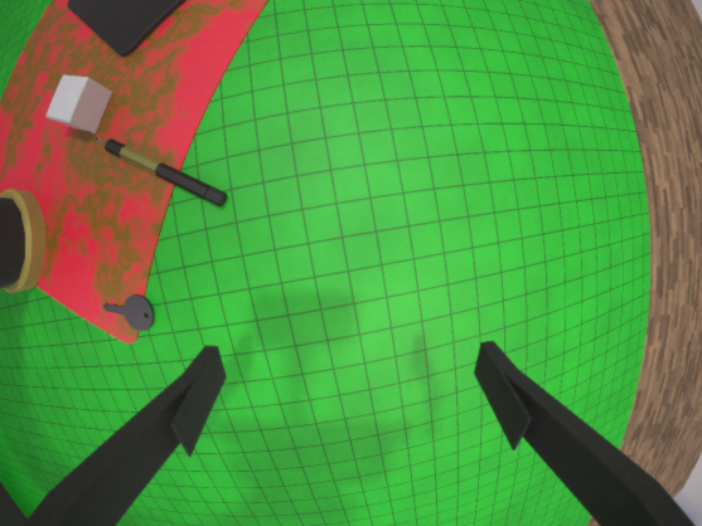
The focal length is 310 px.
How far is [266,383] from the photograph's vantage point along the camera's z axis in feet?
0.654

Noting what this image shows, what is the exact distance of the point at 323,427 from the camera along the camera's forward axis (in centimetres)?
20.7

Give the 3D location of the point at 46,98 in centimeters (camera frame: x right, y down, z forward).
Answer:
(-27.6, -14.6, 15.4)

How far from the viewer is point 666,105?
987 millimetres

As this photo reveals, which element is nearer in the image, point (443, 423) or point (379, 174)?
point (379, 174)

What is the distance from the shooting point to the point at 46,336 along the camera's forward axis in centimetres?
18.0

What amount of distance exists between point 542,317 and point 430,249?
11.4 cm

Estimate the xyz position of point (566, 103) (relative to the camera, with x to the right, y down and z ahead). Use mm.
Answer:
(183, -135, 195)

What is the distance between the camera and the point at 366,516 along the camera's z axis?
0.731ft

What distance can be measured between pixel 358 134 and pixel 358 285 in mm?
97

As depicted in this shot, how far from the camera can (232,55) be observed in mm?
170

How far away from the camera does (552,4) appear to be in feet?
0.600

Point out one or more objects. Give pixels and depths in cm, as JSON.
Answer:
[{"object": "block", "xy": [78, 102], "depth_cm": 13.3}, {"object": "phone", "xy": [130, 6], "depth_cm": 14.6}, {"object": "key", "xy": [135, 312], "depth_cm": 18.1}, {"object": "pencil", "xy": [165, 171], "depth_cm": 16.7}]

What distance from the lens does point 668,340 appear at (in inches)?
45.36

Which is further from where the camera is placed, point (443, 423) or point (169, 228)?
point (443, 423)

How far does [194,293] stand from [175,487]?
0.200 metres

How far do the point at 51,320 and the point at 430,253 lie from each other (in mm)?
320
